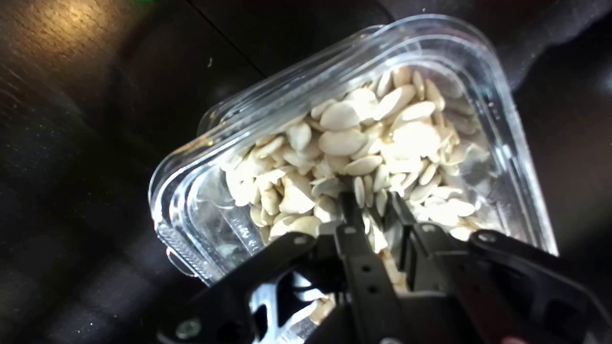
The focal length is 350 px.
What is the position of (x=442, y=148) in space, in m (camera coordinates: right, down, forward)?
(0.058, -0.011, 0.151)

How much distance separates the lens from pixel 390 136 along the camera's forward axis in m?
0.15

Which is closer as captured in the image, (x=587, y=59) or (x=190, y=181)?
(x=190, y=181)

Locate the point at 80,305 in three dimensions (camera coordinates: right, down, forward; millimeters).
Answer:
(-162, 93, 249)

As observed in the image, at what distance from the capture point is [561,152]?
8.65 inches

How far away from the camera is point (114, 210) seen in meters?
0.21

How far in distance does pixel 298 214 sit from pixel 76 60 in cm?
13.3

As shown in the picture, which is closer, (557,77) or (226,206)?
(226,206)

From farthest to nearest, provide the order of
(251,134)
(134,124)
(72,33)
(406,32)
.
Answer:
(134,124)
(72,33)
(251,134)
(406,32)

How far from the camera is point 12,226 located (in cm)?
21.5

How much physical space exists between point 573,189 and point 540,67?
0.306ft

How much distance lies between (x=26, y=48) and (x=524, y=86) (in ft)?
0.85

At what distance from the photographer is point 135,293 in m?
0.25

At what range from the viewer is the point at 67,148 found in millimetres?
194

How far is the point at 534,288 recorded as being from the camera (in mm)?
105

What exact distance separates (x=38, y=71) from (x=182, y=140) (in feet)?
0.25

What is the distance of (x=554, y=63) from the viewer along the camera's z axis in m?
0.19
